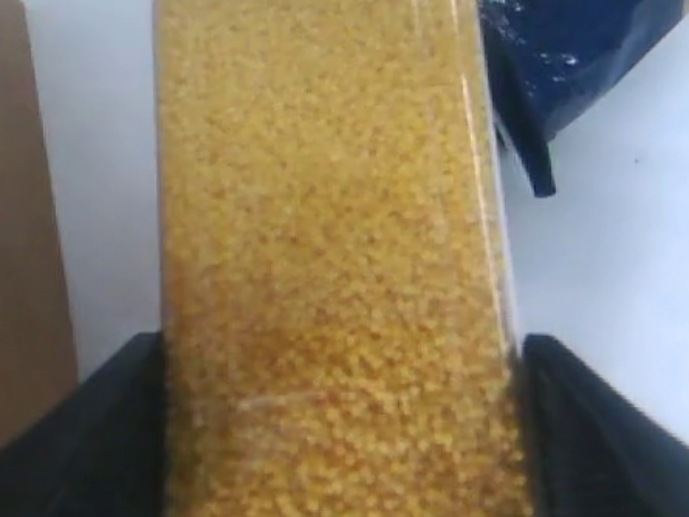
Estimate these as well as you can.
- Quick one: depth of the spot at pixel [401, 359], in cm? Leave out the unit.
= 10.6
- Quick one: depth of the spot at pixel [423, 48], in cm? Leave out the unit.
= 11.2
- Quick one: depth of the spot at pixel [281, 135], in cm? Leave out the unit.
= 11.2
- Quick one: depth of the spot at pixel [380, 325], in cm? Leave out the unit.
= 10.7
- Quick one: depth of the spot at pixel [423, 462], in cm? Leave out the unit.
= 10.4
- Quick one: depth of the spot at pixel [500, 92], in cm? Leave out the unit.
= 16.1
